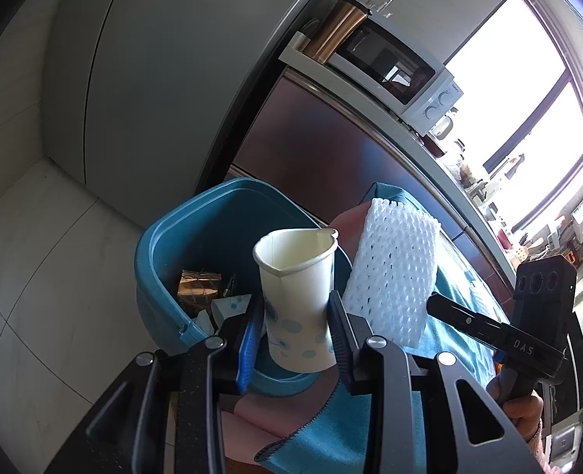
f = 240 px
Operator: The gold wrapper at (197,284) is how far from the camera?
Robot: 0.320 meters
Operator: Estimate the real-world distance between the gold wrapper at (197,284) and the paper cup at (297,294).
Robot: 0.261 meters
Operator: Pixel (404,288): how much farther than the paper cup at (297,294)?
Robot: 0.070 meters
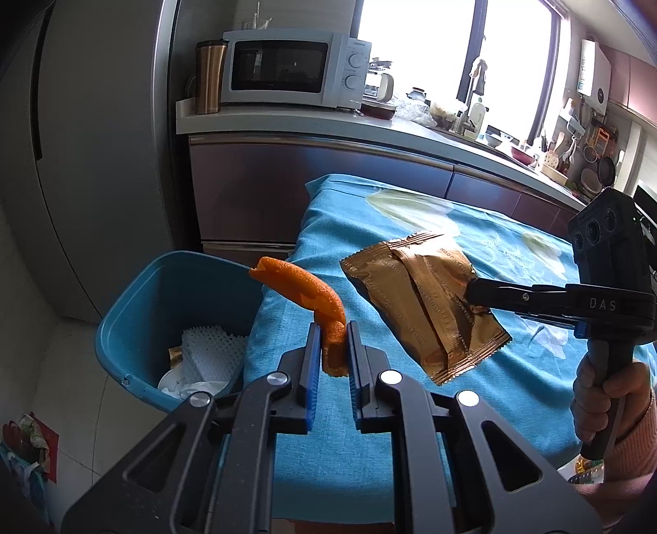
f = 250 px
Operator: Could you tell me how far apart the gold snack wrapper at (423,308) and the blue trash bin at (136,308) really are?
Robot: 0.333 meters
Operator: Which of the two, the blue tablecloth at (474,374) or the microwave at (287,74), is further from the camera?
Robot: the microwave
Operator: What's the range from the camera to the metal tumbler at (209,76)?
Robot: 0.435 meters
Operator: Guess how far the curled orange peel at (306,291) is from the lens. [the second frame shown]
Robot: 0.134 meters
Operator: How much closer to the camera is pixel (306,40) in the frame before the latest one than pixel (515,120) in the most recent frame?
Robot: 0.713 meters
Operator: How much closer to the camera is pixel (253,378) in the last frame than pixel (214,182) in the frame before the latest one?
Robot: 0.550 meters
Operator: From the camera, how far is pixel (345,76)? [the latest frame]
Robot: 0.609 meters
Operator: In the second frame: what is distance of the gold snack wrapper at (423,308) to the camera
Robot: 0.152 meters
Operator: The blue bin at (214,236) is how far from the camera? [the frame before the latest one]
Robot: 0.300 meters
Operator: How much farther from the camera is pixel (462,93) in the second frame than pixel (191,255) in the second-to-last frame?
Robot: 0.724 meters
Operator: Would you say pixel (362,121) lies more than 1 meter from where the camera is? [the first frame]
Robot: no
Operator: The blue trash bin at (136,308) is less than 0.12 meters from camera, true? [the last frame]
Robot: no
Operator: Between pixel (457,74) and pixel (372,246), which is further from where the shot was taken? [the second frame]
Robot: pixel (457,74)
